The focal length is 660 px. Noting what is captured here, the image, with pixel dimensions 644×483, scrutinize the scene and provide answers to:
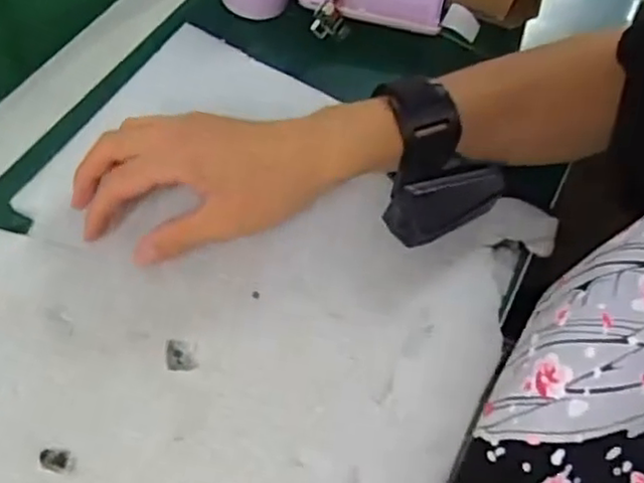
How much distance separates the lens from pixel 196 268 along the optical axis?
373 millimetres

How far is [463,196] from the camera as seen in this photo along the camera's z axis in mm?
381

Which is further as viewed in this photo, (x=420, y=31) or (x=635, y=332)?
(x=420, y=31)

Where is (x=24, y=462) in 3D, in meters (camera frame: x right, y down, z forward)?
(-0.141, 0.102, 0.317)

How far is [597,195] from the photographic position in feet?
1.435

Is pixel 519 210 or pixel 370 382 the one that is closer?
pixel 370 382

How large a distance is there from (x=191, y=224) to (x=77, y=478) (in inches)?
5.19

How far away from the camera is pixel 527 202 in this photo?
41.7 cm

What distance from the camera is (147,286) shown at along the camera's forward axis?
1.197ft

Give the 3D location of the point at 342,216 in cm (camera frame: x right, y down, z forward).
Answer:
(1.1, -1.6, 39.1)

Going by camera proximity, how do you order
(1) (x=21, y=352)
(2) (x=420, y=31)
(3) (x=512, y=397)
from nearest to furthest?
1. (3) (x=512, y=397)
2. (1) (x=21, y=352)
3. (2) (x=420, y=31)

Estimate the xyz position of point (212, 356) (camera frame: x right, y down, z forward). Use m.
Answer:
(-0.059, 0.059, 0.356)

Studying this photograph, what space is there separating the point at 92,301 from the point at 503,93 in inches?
10.44

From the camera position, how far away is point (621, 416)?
264 mm

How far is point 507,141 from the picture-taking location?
41.1 centimetres

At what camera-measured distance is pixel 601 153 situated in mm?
423

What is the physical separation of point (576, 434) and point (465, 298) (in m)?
0.117

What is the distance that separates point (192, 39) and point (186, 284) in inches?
6.82

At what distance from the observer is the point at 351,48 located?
1.528 ft

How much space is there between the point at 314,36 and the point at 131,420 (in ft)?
0.922

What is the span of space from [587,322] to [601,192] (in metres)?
0.176

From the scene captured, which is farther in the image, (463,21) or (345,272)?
(463,21)

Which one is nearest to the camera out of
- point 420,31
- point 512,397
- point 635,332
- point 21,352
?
point 635,332
